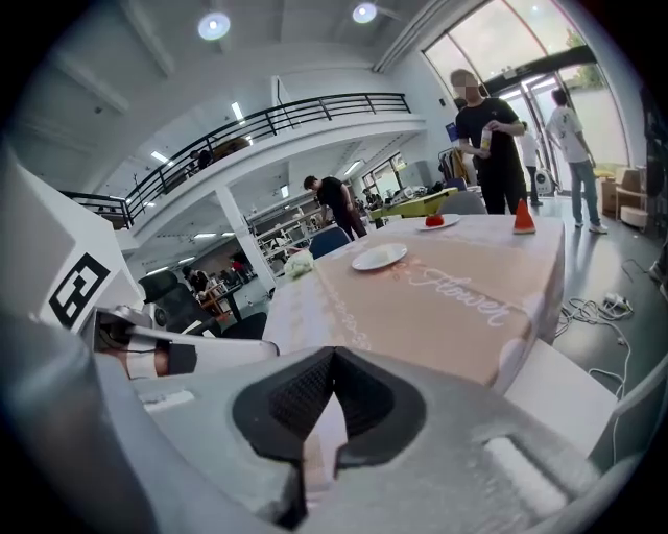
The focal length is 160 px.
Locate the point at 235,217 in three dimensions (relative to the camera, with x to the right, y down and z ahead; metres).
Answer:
(-1.824, -0.911, 2.540)

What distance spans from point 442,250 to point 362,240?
39.3 cm

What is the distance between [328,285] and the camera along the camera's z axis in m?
0.39

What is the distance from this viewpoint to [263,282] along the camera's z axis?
9.340 ft

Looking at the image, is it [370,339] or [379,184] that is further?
[379,184]

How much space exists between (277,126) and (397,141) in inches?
129.59

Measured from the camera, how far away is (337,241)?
115.1 centimetres

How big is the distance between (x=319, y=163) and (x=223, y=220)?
3.26 m

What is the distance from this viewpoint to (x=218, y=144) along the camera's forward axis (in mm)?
2382

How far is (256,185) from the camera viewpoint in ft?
11.23

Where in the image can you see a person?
[488, 129]

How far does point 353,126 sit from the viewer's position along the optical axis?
104.92 inches

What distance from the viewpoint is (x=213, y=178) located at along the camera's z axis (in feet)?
7.46

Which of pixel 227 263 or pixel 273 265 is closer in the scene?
pixel 273 265

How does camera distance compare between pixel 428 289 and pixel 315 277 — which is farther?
pixel 315 277

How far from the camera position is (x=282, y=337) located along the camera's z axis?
0.26 m

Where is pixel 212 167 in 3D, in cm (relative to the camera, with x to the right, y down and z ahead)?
(-224.2, -182.7, 216.6)

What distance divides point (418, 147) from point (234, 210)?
4.90 m
